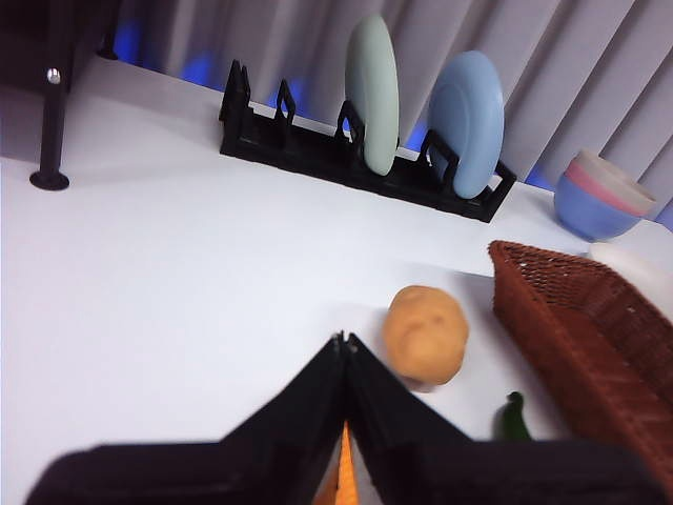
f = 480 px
[INFO] the potato at pixel (426, 332) horizontal side vs hand: Right.
[INFO] the potato at pixel (426, 332) offset from fingertips along pointing direction: 17.5 centimetres.
